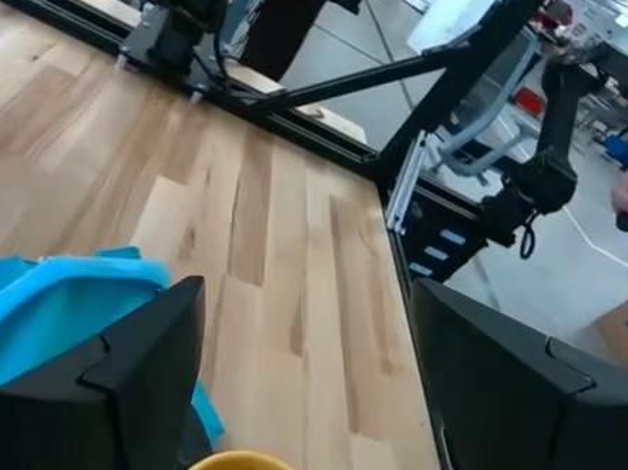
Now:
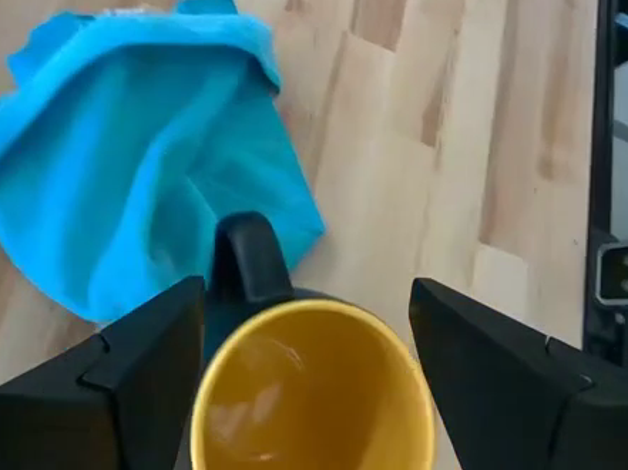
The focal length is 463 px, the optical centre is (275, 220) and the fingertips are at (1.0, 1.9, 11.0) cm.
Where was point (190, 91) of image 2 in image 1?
[111, 313]
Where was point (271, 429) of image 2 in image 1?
out of view
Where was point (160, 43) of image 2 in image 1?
[95, 276]
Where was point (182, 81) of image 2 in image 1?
[106, 305]
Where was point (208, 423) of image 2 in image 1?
out of view
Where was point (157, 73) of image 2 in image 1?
[89, 297]
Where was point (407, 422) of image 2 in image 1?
out of view
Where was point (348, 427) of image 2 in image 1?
out of view
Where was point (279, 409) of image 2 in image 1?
out of view
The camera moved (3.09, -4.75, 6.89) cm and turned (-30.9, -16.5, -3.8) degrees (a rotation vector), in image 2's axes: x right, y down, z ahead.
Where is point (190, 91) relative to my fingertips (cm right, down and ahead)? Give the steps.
Same point in image 1: (111, 313)
Lens distortion: small
Without the rotation = (111, 313) rotated by (30.9, 16.5, 3.8) degrees = (253, 49)
Parallax in x = 253 - 190 = 63 px
Pixels from centre = 253 - 275 = -22 px
Depth = (focal length * move right - pixels from centre * move ahead) / parallax = (463 * 3.09 - (-22) * 6.89) / 63 = (1430.67 - (-151.58)) / 63 = 1582.25 / 63 = 25.1 cm
Right of the camera = (x - centre x) * depth / focal length = (190 - 275) * 25.1 / 463 = -4.6 cm
Down from the camera = (y - centre y) * depth / focal length = (91 - 220) * 25.1 / 463 = -7.0 cm
From the fingertips = (right, down, depth) - fingertips = (-4.6, -7.0, 25.1) - (1.0, 1.9, 11.0) = (-5.6, -8.9, 14.1) cm
If I closed now, would that point be between the fingertips? no
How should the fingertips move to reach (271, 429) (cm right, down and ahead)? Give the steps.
Same point in image 1: out of view, so can't triangulate
Depth ~ 25.0 cm
Right of the camera = (x - centre x) * depth / focal length = (271 - 275) * 25.0 / 463 = -0.2 cm
Down from the camera = (y - centre y) * depth / focal length = (429 - 220) * 25.0 / 463 = 11.3 cm
From the fingertips = (right, down, depth) - fingertips = (-0.2, 11.3, 25.0) - (1.0, 1.9, 11.0) = (-1.2, 9.4, 14.0) cm
If I closed now, would that point be between the fingertips? no
